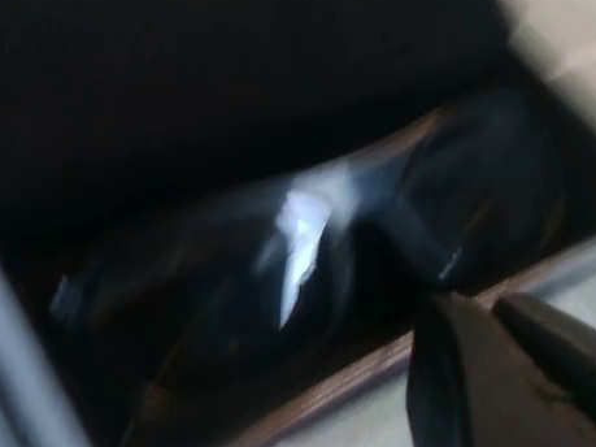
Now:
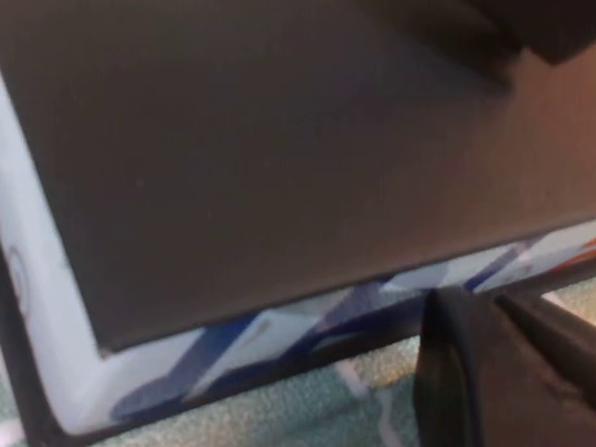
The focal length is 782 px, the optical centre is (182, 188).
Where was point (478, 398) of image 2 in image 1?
on the gripper
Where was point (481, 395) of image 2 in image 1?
on the gripper
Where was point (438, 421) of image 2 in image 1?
on the gripper
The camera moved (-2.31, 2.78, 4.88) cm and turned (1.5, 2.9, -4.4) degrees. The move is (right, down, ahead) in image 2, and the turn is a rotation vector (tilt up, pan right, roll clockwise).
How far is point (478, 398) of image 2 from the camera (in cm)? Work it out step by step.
Same point in image 1: it moves with the camera, so can't triangulate
Estimated depth ≈ 8.0 cm
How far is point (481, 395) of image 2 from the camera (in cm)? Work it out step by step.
Same point in image 1: it moves with the camera, so can't triangulate
Estimated depth ≈ 8.0 cm
